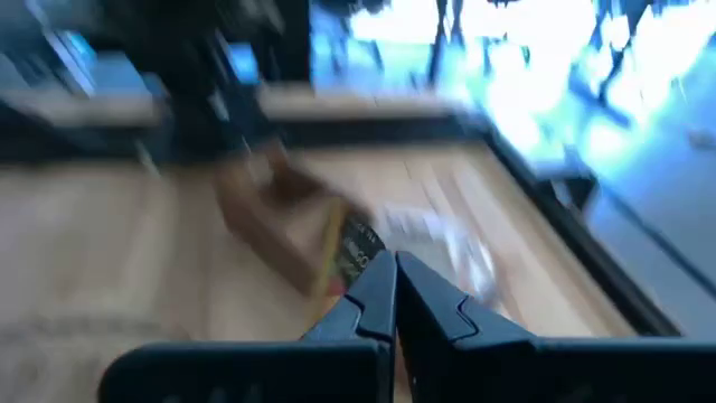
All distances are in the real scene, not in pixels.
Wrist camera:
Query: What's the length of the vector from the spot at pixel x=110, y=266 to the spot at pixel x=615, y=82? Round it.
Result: 3.6m
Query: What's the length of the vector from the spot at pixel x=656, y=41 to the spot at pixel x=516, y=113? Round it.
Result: 1.8m
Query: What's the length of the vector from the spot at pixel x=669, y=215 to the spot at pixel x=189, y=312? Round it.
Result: 2.2m
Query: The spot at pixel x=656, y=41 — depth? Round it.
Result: 3.1m
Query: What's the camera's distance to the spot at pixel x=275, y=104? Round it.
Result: 0.6m
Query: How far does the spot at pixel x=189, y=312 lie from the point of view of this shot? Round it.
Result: 0.3m
